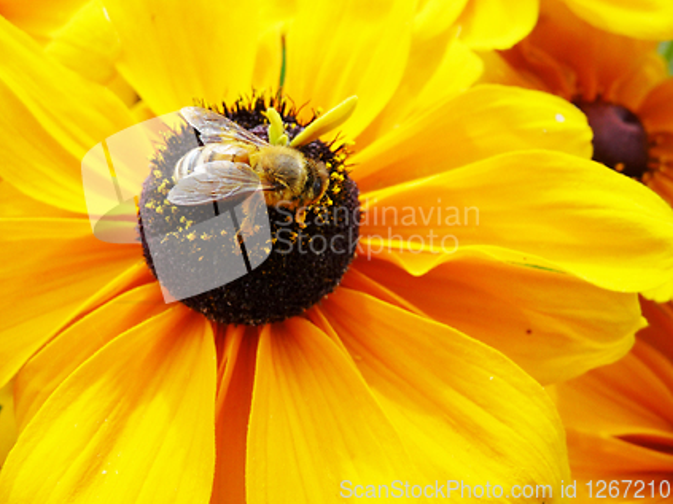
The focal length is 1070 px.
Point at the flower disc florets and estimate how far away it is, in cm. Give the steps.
Location: (288, 237)
Opposite edges: (140, 212), (355, 247)
Span in pixels = √((355 - 140)² + (247 - 212)²) = 218 px
Real span ≈ 1.9 cm
Depth = focal length × real span / span in pixels = 1070 × 1.9 / 218 = 9.3 cm
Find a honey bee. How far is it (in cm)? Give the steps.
Location: (244, 167)
Opposite edges: (185, 155), (326, 185)
Span in pixels = √((326 - 185)² + (185 - 155)²) = 144 px
Real span ≈ 1.3 cm
Depth = focal length × real span / span in pixels = 1070 × 1.3 / 144 = 9.7 cm
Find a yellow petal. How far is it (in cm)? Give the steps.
Location: (519, 312)
Opposite edges: (357, 267), (630, 341)
Span in pixels = √((630 - 357)² + (341 - 267)²) = 283 px
Real span ≈ 2.7 cm
Depth = focal length × real span / span in pixels = 1070 × 2.7 / 283 = 10.2 cm
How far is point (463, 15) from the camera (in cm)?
11.9
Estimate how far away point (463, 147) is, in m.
0.108
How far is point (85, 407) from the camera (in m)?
0.094
